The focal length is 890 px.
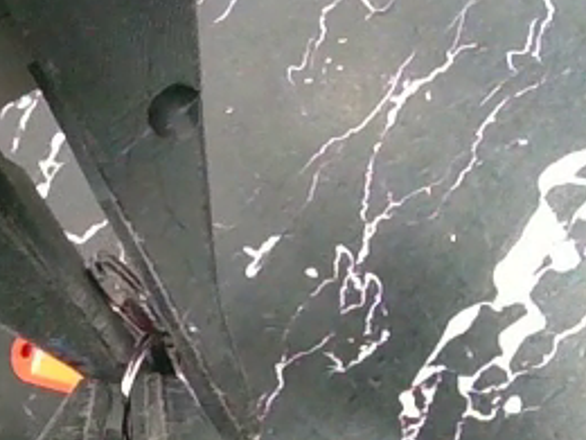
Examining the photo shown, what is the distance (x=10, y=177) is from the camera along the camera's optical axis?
146 millimetres

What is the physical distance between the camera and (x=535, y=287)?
0.26 metres

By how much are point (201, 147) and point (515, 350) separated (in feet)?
0.50

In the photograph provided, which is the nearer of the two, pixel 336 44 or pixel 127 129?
pixel 127 129

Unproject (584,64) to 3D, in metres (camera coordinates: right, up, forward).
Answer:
(0.081, 0.044, 0.271)

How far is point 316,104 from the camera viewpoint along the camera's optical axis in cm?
30.0

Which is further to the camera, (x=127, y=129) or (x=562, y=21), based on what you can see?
(x=562, y=21)

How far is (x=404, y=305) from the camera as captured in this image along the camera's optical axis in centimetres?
27.0

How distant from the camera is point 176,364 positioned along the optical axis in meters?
0.16

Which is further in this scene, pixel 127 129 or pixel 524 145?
pixel 524 145

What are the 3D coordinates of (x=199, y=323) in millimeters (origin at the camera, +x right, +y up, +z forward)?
(-16, -18, 148)

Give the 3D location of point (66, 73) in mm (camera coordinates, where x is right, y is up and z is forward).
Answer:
(-27, 17, 102)

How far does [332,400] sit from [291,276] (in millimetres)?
42

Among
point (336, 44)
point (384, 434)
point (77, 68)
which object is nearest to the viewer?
point (77, 68)

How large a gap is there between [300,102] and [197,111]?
7.15 inches

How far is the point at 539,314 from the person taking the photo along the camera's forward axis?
25.6 cm

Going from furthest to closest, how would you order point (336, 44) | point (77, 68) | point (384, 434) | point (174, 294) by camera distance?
point (336, 44) → point (384, 434) → point (174, 294) → point (77, 68)

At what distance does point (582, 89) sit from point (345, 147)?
0.230 feet

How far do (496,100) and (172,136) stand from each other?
0.17m

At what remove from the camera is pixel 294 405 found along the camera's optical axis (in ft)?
0.90

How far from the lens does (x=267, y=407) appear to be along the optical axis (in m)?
0.28

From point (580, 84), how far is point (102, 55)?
0.644 feet

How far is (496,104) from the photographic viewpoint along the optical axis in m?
0.28
